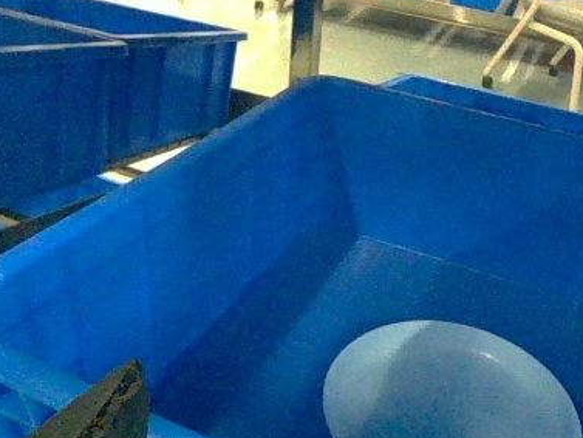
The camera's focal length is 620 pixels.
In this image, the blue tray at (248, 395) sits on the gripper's left.
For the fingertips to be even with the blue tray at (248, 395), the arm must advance 10.5 in.
